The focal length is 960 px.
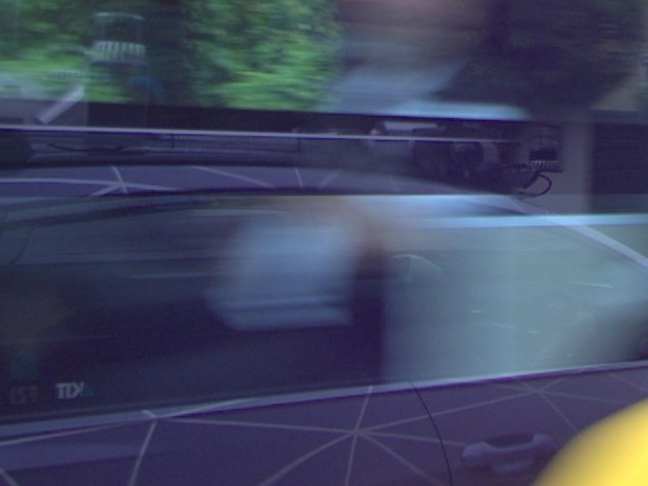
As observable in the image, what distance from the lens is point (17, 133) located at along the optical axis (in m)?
1.16

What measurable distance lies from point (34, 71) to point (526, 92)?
0.71m

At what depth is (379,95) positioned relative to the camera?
1562 mm

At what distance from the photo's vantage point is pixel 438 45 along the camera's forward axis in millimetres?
1690

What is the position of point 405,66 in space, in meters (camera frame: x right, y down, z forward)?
(0.14, -0.28, 1.60)

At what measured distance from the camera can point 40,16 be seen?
1144 mm

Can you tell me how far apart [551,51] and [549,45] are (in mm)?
25

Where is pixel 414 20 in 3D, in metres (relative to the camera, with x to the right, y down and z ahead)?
(0.16, -0.37, 1.63)

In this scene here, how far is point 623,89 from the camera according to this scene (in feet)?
5.45

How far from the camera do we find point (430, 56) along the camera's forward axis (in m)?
1.63

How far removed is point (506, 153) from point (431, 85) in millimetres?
310

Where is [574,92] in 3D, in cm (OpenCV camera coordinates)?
(46, -26, 171)

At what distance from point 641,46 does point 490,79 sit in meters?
0.47

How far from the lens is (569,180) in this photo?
4.12 ft

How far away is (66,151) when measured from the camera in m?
1.40

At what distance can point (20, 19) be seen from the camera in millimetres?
1087

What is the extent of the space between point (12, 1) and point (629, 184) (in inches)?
31.6
